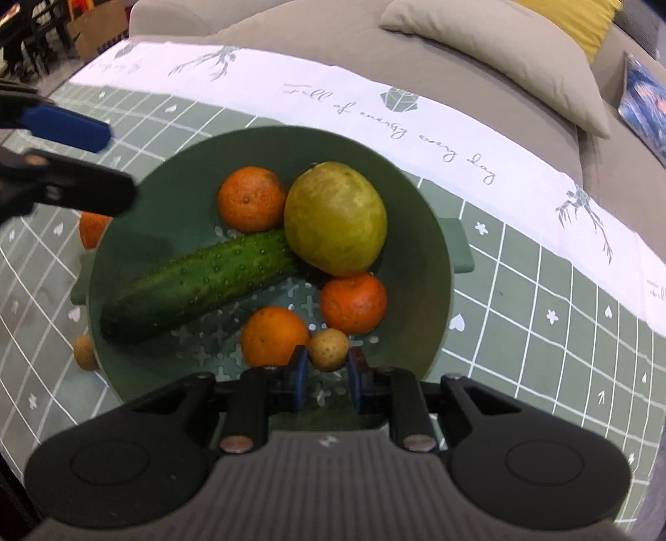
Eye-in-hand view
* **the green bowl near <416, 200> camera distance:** 171 mm.
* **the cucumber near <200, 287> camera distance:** 156 mm.
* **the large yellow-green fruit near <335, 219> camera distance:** 162 mm.
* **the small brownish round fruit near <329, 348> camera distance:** 147 mm.
